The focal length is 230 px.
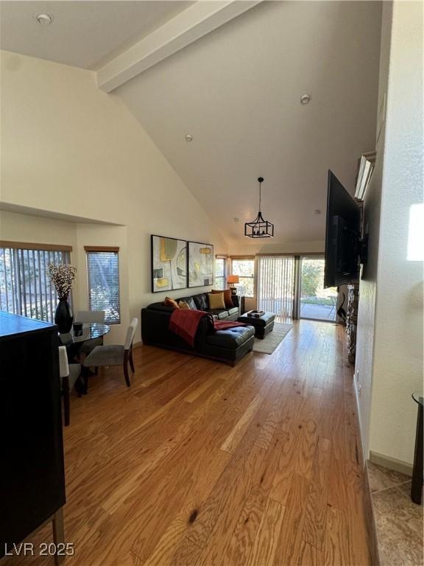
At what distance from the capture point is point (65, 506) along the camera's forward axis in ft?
4.90

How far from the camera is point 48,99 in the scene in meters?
2.77

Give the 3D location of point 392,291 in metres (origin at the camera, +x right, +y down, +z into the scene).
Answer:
(1.17, 0.05, 1.49)

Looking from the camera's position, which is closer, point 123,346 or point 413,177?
point 413,177

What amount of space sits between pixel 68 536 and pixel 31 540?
0.22 m

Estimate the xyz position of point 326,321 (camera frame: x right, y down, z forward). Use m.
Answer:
(3.28, 1.11, 6.57)

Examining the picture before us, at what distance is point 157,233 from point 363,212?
141 inches

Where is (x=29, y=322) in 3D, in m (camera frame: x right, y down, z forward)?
(-0.91, 0.20, 1.14)

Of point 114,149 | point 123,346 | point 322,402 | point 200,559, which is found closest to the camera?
point 200,559

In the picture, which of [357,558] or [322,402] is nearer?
[357,558]

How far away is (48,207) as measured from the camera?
2.93 m

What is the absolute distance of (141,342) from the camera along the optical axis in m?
4.44

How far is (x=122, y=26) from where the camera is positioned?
92.4 inches

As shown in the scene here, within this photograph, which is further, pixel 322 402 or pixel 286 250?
pixel 286 250

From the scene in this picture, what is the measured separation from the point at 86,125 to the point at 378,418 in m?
4.57

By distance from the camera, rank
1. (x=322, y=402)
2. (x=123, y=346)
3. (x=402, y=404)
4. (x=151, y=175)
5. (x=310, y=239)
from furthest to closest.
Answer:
1. (x=310, y=239)
2. (x=151, y=175)
3. (x=123, y=346)
4. (x=322, y=402)
5. (x=402, y=404)

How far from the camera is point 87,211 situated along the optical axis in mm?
3389

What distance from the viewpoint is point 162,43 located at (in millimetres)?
2477

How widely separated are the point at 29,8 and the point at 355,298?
15.9ft

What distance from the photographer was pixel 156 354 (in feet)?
12.9

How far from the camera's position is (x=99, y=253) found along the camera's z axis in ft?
13.4

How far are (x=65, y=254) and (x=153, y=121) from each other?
2.74 metres

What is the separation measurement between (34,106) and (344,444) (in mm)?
4776
